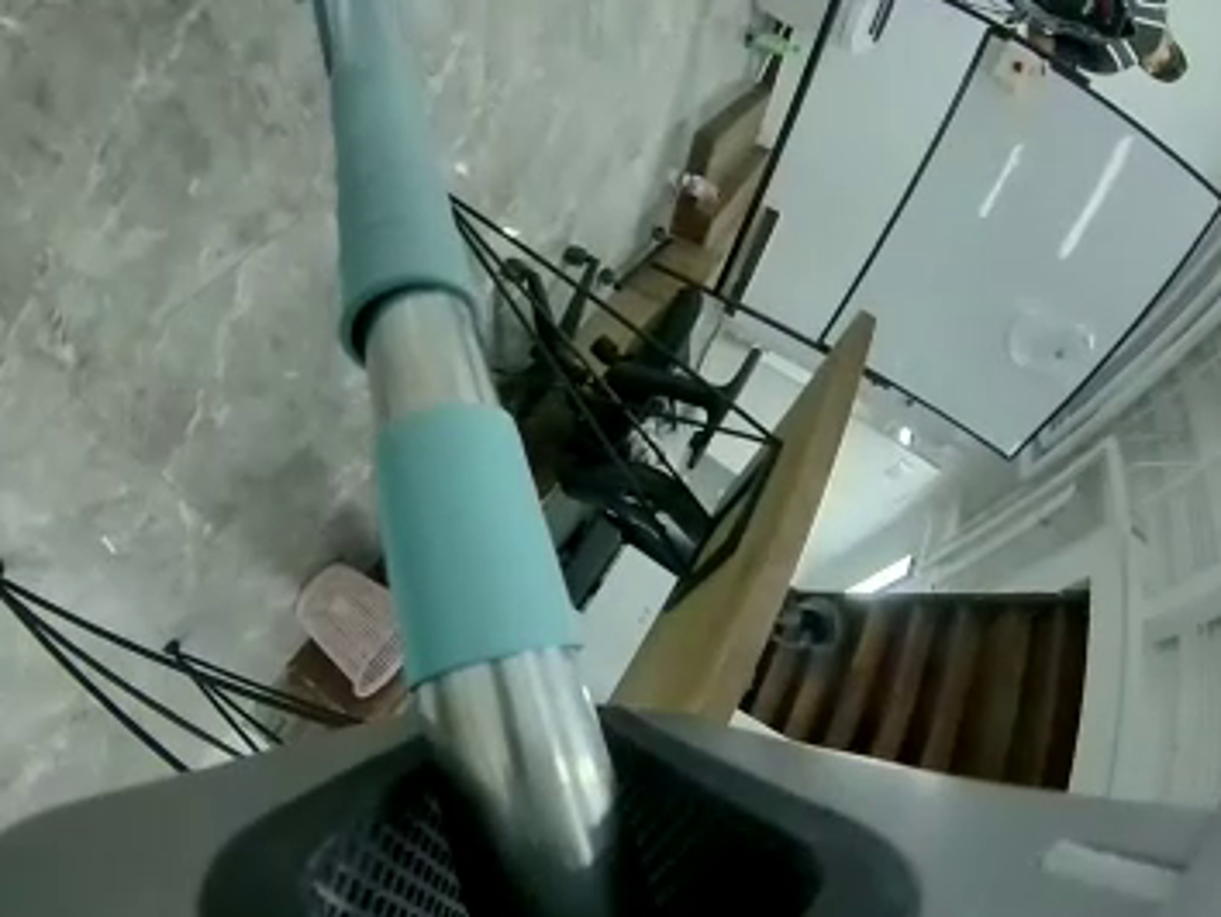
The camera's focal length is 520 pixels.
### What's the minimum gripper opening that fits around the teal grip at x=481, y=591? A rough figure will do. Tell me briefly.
Probably around 33 mm.

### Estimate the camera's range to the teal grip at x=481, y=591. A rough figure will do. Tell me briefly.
Roughly 99 mm.

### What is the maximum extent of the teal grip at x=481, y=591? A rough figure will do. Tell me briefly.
Roughly 53 mm.

